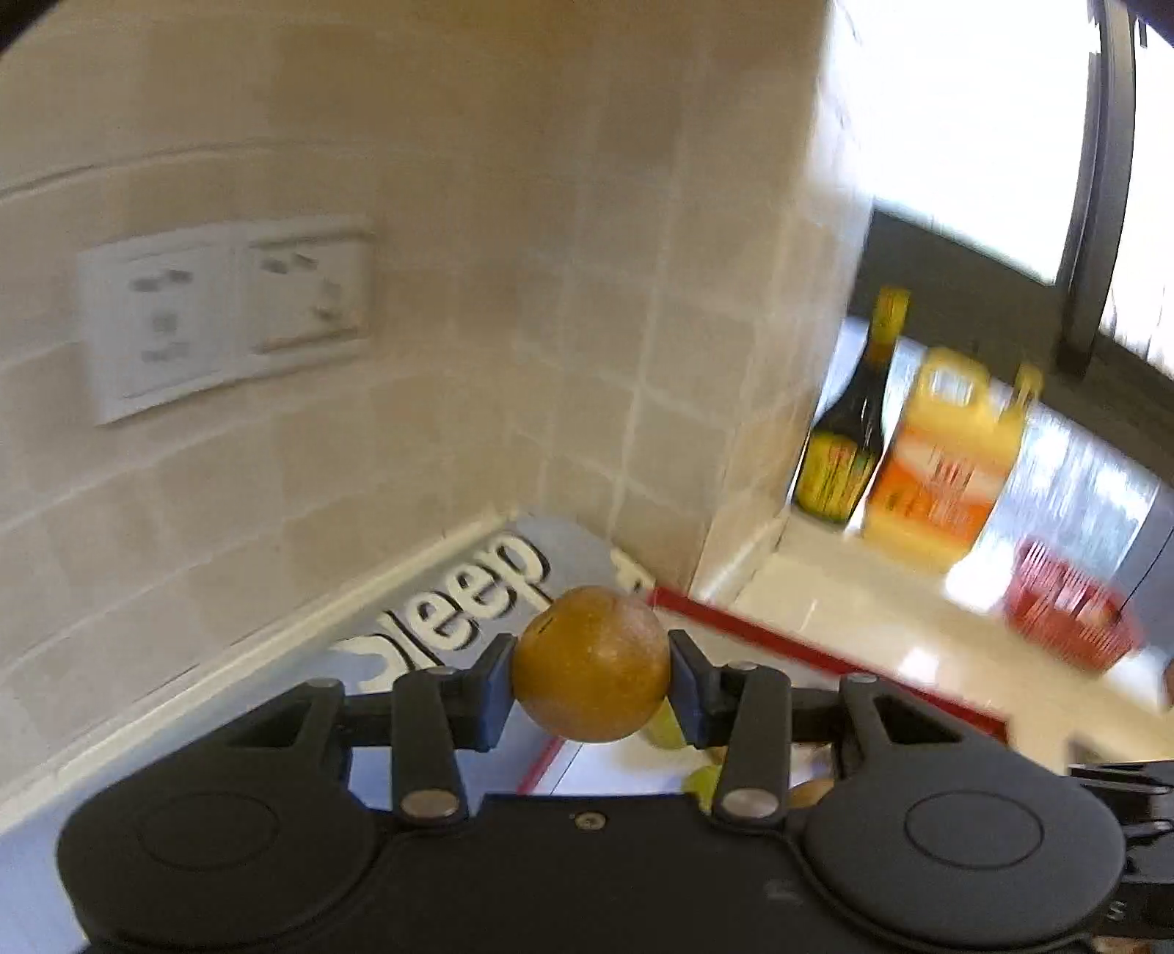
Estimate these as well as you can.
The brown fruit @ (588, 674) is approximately 4.0 centimeters in width.
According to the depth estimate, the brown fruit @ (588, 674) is 12.7 centimeters from the camera.
